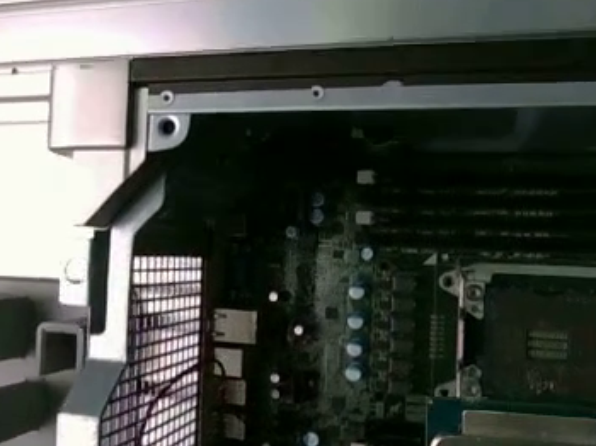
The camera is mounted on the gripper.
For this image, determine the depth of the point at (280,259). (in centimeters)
33.3 cm

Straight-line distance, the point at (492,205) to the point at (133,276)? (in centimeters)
16.8 cm

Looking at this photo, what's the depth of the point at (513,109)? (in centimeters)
18.2 cm

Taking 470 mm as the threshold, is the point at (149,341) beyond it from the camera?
no

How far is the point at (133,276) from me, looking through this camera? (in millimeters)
226 mm

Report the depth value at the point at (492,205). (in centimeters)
30.9 cm

